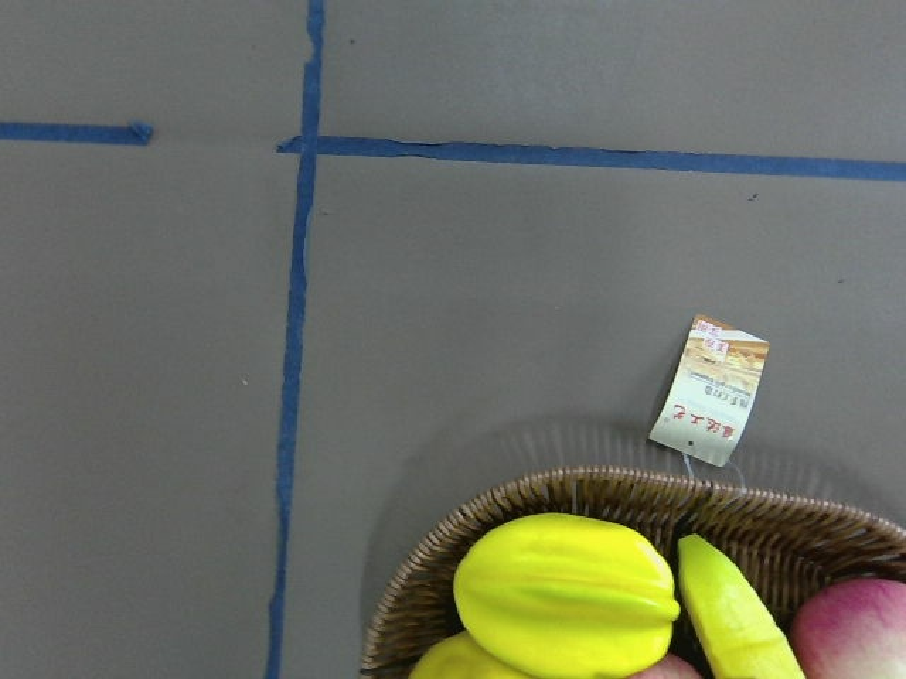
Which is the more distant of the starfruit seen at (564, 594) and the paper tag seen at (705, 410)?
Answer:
The paper tag, it's more distant.
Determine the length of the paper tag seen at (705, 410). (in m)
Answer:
It's 0.07 metres long.
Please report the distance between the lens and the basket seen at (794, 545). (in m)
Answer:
It's 0.33 metres away.
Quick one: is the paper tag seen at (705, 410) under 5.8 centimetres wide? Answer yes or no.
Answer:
yes
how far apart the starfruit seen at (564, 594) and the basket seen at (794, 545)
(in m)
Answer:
roughly 0.14 metres
